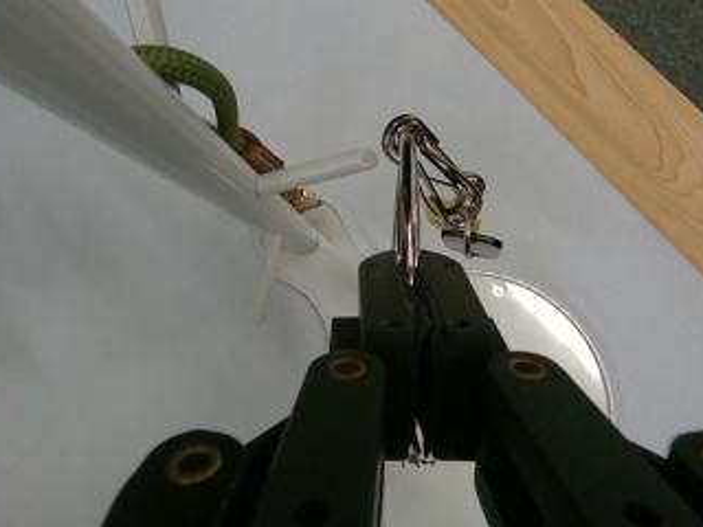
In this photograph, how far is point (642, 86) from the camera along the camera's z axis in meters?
0.319

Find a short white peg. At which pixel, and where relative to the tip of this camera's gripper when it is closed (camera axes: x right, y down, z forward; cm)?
(317, 172), offset (-2.3, -3.5, 3.9)

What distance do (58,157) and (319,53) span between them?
0.647 ft

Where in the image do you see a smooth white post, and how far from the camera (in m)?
(99, 104), 0.096 m

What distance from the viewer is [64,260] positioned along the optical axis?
0.333m

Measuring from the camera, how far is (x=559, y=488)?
50 mm

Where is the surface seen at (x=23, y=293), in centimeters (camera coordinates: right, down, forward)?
(-22.6, 2.0, 33.4)

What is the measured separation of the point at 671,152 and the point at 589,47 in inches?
3.60

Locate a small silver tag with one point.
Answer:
(473, 244)

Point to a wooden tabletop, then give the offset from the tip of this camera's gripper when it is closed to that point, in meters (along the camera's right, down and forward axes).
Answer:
(605, 132), offset (0.161, -0.096, 0.207)

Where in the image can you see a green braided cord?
(198,82)

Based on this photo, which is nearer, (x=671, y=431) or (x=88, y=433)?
(x=671, y=431)

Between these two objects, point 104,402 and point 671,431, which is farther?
point 104,402

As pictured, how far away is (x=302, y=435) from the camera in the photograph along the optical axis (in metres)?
0.058

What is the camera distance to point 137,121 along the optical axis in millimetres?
107

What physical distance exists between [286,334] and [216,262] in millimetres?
68

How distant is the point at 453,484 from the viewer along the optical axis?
0.277 meters

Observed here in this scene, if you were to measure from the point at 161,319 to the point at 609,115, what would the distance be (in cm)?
33.3

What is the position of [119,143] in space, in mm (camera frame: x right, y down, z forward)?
(-55, -28, 114)

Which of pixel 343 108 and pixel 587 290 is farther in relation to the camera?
pixel 343 108

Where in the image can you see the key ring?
(405, 203)

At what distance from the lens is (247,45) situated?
13.04 inches

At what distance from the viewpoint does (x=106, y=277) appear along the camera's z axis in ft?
1.075
